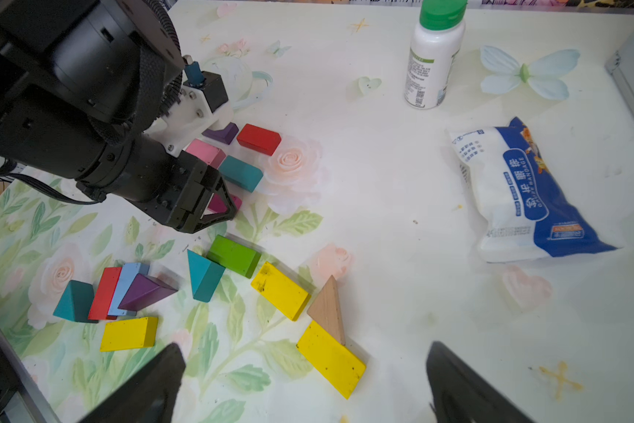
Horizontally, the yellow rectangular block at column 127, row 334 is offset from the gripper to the left.
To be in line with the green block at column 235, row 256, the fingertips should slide 3.2 inches to the left.
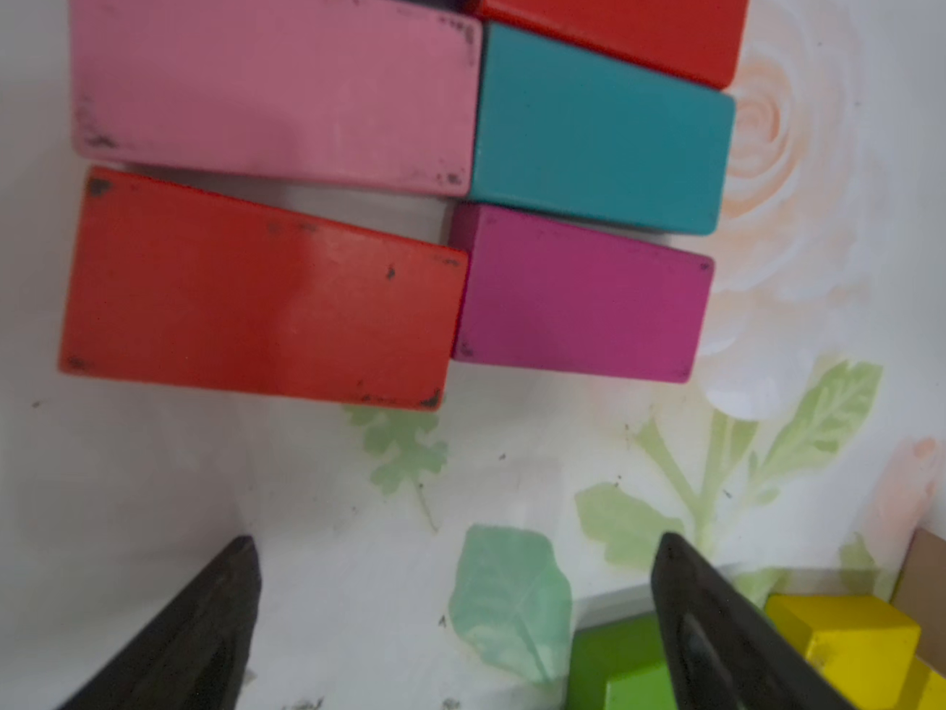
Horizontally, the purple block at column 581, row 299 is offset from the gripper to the right.
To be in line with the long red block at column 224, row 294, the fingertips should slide 1.5 inches to the left.
